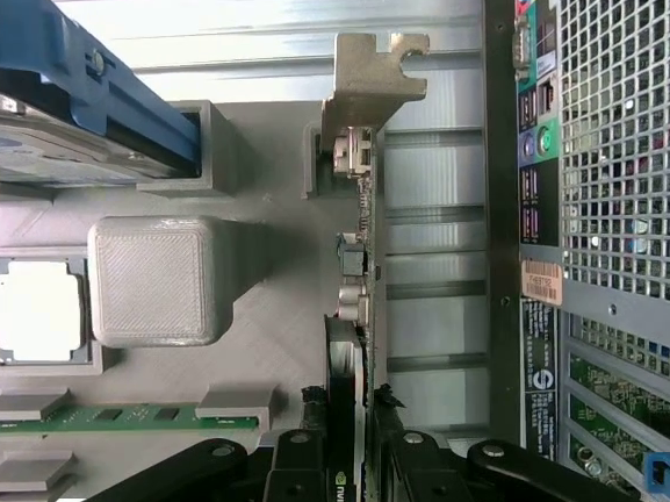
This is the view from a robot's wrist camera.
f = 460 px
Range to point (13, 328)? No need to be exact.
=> Point (13, 328) appears at a camera distance of 0.22 meters.
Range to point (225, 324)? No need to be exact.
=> Point (225, 324) appears at a camera distance of 0.11 meters.
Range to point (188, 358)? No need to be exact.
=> Point (188, 358) appears at a camera distance of 0.24 meters.
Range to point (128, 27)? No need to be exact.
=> Point (128, 27) appears at a camera distance of 0.24 meters.
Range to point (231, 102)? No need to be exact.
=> Point (231, 102) appears at a camera distance of 0.23 meters.
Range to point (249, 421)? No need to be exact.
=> Point (249, 421) appears at a camera distance of 0.22 meters.
